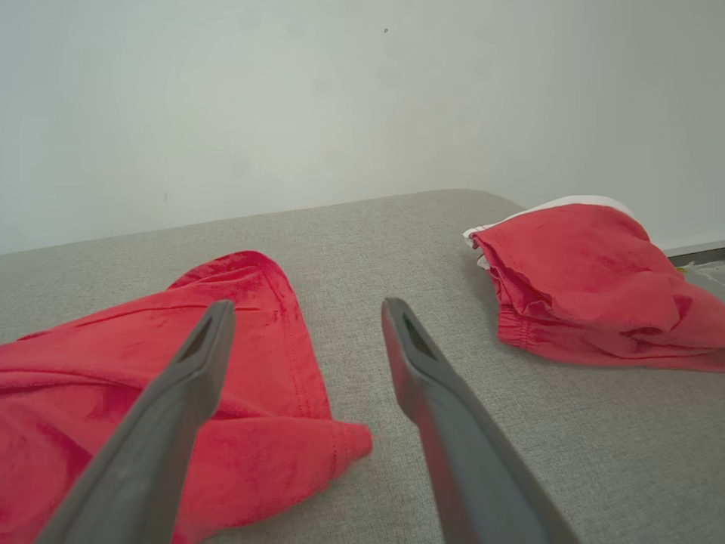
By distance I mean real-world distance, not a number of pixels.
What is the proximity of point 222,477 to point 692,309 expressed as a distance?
28.3 cm

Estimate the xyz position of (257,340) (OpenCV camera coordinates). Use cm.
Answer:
(-7.3, 4.7, 24.5)

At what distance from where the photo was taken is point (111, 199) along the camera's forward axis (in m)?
0.562

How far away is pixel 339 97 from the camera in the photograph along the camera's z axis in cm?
58.6

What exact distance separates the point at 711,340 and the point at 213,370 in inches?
11.25

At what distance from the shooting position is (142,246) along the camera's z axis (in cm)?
38.6

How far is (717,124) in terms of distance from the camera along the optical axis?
2.527 feet

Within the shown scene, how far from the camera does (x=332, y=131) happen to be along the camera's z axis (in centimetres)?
60.5

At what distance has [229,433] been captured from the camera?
0.173 metres

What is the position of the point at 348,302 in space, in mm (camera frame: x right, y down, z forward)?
(-11, 24, 287)

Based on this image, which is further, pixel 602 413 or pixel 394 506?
pixel 602 413

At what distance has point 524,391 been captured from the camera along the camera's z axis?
8.78 inches

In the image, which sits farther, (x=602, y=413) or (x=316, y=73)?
(x=316, y=73)

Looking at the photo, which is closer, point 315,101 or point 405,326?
point 405,326

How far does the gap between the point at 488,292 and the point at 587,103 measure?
0.570 metres

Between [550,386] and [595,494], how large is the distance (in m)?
0.062

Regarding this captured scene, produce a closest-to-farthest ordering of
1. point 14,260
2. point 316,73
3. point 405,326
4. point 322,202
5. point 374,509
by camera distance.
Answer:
point 405,326
point 374,509
point 14,260
point 316,73
point 322,202

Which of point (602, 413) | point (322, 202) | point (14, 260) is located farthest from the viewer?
point (322, 202)

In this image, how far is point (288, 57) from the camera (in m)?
0.545

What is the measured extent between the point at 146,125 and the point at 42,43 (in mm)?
159

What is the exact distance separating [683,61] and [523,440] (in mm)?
819

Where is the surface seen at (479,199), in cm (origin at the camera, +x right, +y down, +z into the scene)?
(15.0, -9.3, 50.5)

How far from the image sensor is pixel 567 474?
186 millimetres
